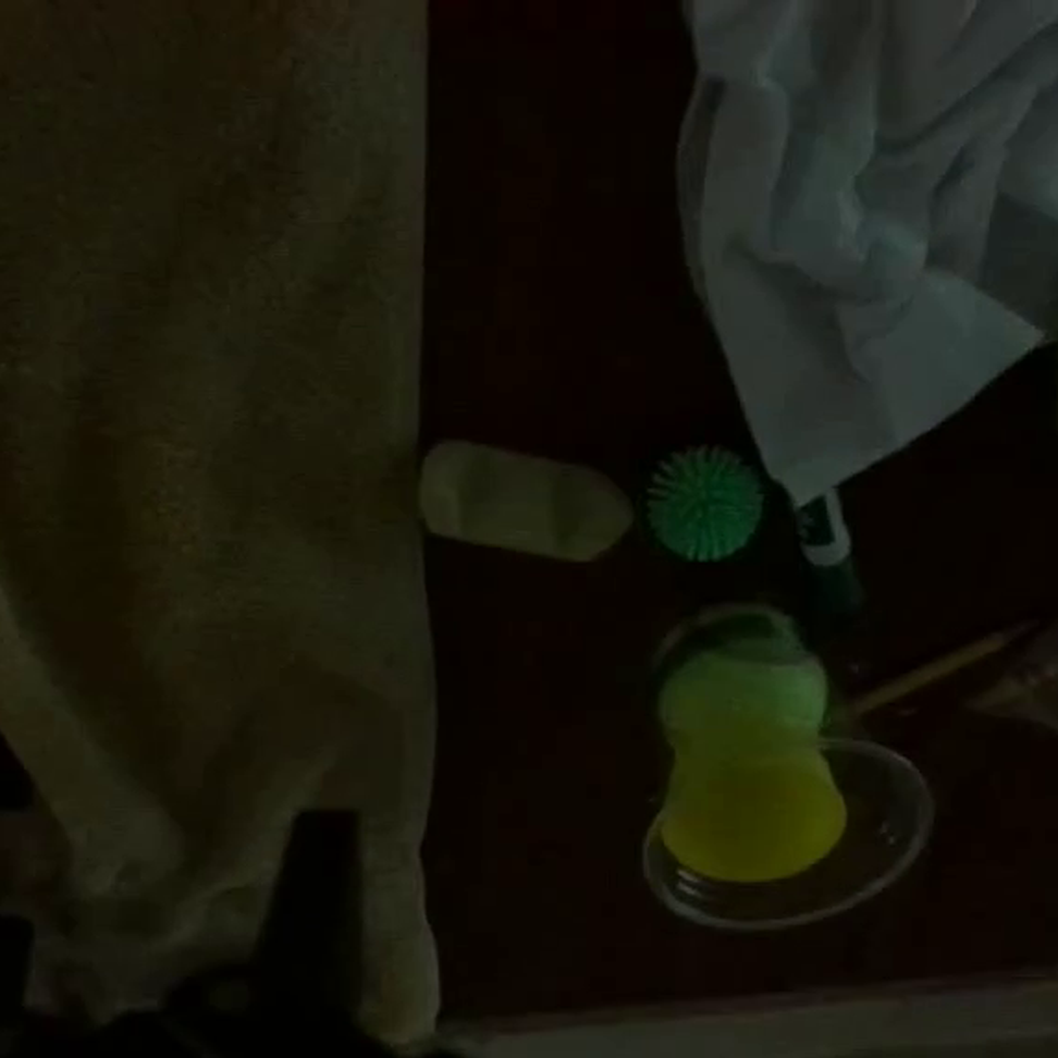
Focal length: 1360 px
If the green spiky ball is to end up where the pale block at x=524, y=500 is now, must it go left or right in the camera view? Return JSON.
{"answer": "left"}
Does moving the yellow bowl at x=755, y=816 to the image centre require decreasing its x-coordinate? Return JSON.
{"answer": "yes"}
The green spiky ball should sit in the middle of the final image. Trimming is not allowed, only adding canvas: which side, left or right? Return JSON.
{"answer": "right"}
